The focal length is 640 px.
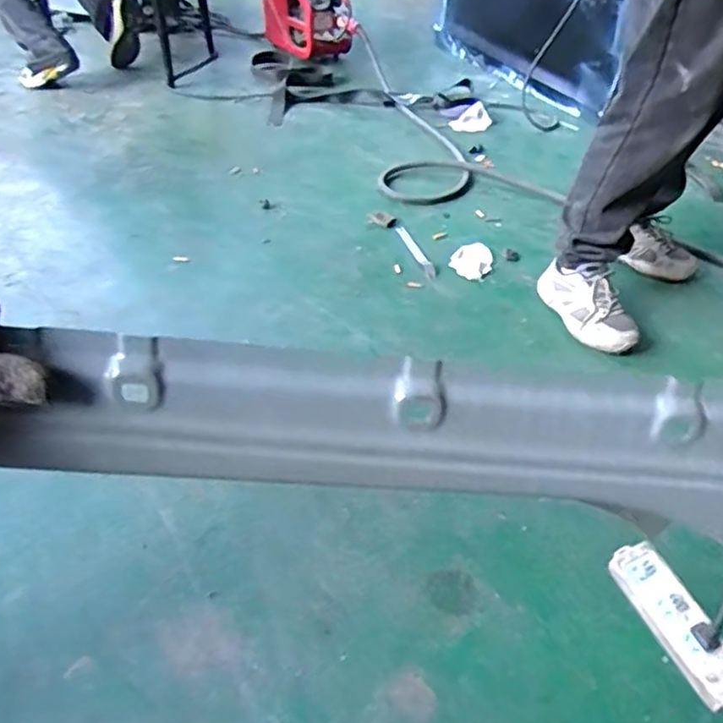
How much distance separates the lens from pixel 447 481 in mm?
452

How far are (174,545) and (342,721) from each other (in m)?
0.334

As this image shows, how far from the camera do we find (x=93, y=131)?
2.329 m

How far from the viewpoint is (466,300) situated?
1.425 metres

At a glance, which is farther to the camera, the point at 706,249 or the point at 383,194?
the point at 383,194

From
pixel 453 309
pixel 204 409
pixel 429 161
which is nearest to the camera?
pixel 204 409

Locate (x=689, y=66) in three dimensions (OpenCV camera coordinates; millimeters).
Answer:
(546, -491, 1066)

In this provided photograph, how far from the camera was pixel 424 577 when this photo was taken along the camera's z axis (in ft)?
2.845

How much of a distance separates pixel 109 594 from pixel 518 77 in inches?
96.68

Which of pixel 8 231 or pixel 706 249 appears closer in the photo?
pixel 706 249

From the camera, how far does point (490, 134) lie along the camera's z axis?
82.61 inches

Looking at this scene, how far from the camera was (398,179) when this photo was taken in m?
1.878

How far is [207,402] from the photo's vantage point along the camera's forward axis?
426 millimetres

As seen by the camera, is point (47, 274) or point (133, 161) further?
point (133, 161)

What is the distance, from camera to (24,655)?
767mm

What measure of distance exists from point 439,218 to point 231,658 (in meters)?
1.231

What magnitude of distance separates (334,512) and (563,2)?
7.343 feet

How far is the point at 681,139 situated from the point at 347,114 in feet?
4.527

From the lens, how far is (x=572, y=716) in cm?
73.3

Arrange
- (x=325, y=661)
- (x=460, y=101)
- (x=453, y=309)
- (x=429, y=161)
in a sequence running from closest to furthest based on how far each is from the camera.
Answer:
(x=325, y=661) < (x=453, y=309) < (x=429, y=161) < (x=460, y=101)

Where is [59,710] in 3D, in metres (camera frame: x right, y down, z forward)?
(-0.339, 0.393, 0.725)

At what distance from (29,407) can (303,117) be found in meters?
2.032

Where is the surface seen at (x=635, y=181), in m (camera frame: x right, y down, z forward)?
(0.494, -0.325, 1.155)
